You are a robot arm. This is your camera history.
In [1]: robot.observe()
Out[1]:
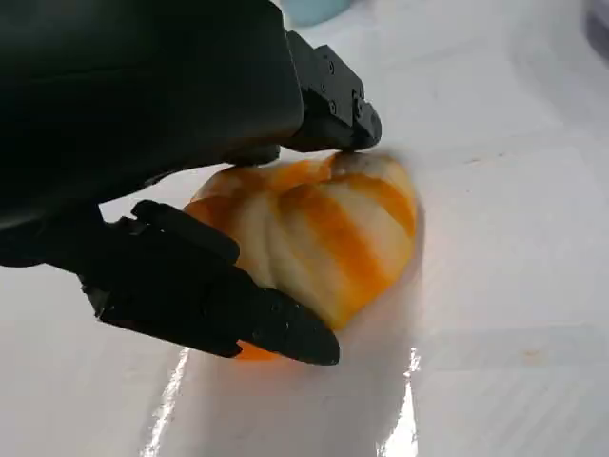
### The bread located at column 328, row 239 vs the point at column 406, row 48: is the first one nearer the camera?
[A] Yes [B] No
[A]

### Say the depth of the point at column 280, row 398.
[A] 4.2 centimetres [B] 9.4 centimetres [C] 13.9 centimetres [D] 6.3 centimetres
[C]

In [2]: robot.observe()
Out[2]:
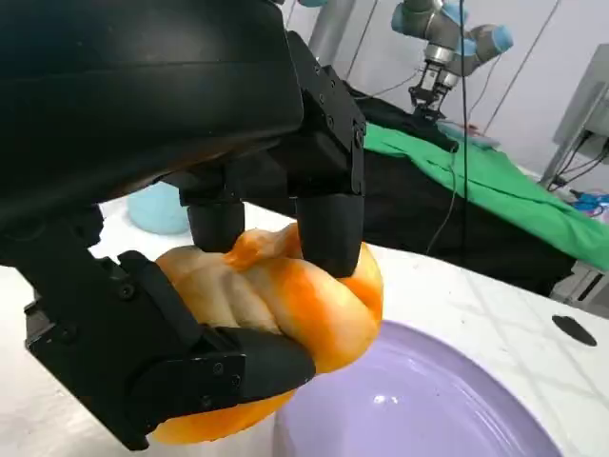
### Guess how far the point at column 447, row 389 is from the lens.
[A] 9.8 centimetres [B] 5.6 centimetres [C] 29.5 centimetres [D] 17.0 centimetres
[C]

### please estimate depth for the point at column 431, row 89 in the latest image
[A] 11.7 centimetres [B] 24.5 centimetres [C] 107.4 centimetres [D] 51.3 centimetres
[C]

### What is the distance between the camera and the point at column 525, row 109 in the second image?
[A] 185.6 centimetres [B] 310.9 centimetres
[A]

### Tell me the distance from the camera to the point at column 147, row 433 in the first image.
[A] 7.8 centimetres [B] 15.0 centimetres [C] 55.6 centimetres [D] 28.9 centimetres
[B]

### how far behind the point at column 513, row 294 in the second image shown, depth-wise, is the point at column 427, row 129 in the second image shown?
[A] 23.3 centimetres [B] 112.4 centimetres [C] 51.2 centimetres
[C]

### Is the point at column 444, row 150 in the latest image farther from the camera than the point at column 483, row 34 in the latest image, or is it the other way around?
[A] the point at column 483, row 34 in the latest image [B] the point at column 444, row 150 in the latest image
[A]

